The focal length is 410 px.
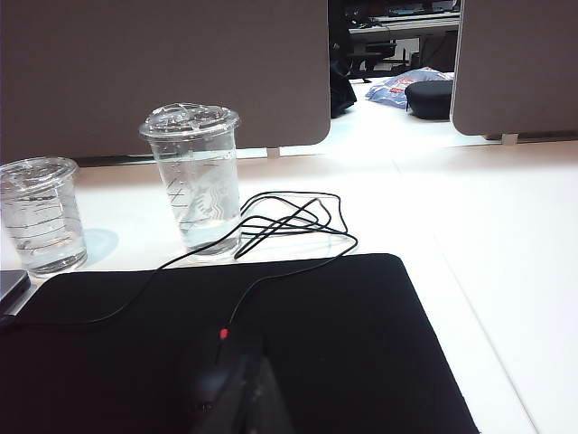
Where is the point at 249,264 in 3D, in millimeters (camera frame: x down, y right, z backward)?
(50, -46, -420)

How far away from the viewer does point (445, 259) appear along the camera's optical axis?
1.356ft

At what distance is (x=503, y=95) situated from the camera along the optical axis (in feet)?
2.17

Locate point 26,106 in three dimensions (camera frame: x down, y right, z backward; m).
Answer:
(-0.178, -0.436, -0.671)

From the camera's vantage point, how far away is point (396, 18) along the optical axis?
3788mm

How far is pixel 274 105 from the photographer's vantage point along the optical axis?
672 mm

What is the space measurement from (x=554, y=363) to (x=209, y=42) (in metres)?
0.58

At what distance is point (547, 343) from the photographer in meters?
0.31

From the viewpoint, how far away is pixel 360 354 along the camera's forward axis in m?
0.30

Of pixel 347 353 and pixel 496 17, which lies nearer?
pixel 347 353

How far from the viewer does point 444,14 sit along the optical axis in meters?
3.70

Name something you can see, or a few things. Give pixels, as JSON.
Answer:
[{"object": "black mouse cable", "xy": [289, 218]}]

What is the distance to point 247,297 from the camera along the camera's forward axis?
1.221ft

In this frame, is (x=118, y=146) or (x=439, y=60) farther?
(x=439, y=60)

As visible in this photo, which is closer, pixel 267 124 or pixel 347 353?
pixel 347 353

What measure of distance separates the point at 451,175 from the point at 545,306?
28.9 centimetres

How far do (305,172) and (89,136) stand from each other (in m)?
0.37

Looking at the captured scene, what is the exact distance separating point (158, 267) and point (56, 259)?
10.4cm
